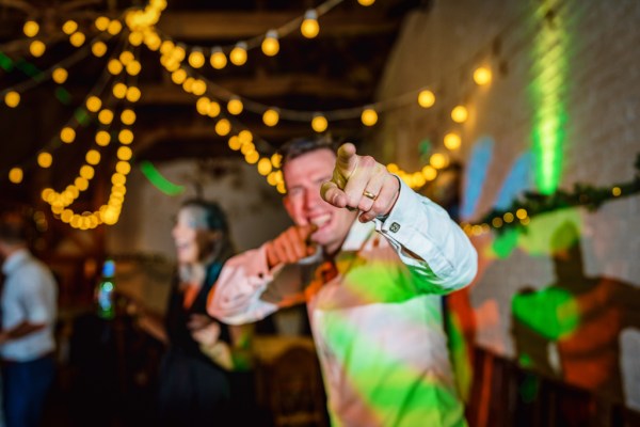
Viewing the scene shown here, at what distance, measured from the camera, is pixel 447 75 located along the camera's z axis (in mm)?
4215

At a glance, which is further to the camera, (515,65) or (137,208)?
(137,208)

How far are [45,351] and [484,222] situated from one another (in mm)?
2678

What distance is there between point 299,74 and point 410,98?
2.29 m

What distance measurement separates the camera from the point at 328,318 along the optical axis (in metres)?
1.45

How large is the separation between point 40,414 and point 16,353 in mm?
408

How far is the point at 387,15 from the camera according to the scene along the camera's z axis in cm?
537

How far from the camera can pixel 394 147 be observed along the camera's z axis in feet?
21.0

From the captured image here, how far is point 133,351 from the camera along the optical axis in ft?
12.0

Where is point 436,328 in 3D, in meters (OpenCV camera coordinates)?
(0.30, 0.30, 1.36)

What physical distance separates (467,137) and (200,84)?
8.44ft

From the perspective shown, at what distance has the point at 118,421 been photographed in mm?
3928

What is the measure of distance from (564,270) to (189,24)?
14.4 feet

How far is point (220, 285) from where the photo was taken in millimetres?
1788

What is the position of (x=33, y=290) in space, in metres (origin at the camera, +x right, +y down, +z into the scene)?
(-1.68, 0.45, 3.09)

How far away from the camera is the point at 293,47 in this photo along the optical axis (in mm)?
6285

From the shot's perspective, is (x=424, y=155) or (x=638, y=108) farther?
(x=424, y=155)

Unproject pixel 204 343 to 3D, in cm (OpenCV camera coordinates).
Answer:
(-59, 66, 271)

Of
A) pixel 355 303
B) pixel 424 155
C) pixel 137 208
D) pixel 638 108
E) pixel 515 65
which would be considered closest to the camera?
pixel 355 303

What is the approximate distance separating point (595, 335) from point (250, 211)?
9.22 m

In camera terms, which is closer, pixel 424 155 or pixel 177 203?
pixel 424 155

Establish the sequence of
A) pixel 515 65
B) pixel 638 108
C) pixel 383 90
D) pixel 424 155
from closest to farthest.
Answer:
pixel 638 108
pixel 515 65
pixel 424 155
pixel 383 90

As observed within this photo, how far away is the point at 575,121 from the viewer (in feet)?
7.59
